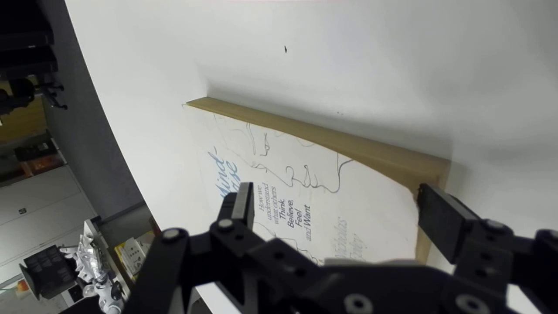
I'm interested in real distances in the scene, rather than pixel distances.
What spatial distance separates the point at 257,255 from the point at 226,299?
0.470 meters

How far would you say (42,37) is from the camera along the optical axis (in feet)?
10.663

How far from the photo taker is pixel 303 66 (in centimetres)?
21.3

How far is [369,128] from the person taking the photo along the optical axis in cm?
19.6

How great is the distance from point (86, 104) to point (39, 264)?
2.192m

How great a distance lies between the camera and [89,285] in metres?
1.758

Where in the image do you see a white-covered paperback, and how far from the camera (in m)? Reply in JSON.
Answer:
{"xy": [279, 175], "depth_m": 0.241}

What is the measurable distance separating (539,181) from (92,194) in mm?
6273

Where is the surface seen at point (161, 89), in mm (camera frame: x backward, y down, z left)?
(-373, -84, 141)

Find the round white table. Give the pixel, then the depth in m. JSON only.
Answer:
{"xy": [144, 96], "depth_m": 0.419}

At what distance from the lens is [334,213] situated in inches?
8.44

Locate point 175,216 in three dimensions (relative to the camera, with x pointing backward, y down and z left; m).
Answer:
(-0.517, 0.103, 0.171)

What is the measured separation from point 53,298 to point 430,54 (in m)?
2.685

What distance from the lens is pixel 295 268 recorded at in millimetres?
85

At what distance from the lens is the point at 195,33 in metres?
0.283

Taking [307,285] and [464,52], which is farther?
[464,52]

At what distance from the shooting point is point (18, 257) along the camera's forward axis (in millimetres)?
4893

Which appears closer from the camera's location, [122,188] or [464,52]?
[464,52]

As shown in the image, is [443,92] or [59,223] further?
[59,223]
